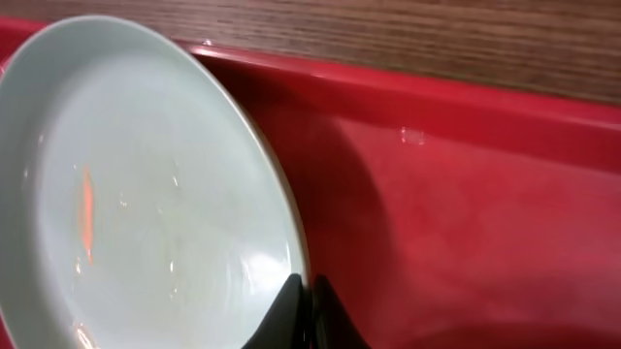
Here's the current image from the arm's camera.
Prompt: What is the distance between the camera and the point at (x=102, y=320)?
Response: About 6.1 in.

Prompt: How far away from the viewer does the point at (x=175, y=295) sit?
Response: About 5.3 in.

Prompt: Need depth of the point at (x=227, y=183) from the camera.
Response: About 4.7 in.

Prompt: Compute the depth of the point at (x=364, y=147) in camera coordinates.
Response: About 4.4 in.

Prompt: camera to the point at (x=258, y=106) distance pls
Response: About 4.9 in.

